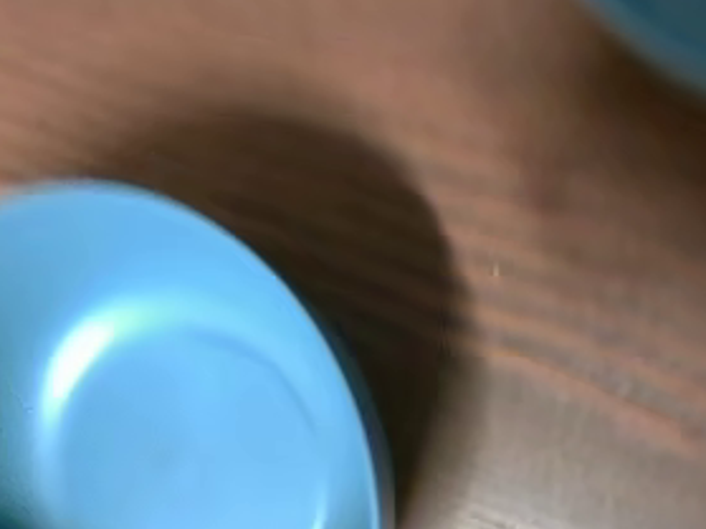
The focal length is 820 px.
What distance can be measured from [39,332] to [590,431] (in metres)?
0.174

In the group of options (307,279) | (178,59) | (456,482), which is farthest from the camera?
(178,59)

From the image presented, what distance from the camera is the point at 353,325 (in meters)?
0.254

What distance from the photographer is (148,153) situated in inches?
11.17

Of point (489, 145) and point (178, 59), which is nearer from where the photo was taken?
point (489, 145)

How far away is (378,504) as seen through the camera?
18.6 cm

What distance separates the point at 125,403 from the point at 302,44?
0.431ft

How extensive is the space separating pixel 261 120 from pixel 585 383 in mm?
131

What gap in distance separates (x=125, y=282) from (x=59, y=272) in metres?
0.021

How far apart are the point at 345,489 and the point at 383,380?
3.5 cm

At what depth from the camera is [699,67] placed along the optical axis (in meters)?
0.172

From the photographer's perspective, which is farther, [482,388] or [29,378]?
[29,378]

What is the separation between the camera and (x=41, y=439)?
0.276 meters

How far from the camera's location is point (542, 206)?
9.44 inches

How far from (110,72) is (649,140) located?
0.181 metres

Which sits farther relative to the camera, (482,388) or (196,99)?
(196,99)

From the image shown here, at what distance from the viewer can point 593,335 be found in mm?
232

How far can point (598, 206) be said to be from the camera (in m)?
0.235

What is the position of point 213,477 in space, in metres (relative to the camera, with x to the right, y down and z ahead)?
(-0.045, 0.069, 0.261)

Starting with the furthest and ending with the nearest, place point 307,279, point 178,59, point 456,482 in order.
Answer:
point 178,59, point 307,279, point 456,482

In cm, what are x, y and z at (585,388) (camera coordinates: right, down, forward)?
(6.6, 3.5, 23.1)

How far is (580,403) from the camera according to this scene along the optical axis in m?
0.231

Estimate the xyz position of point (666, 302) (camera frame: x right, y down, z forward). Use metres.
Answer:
(0.087, 0.011, 0.226)
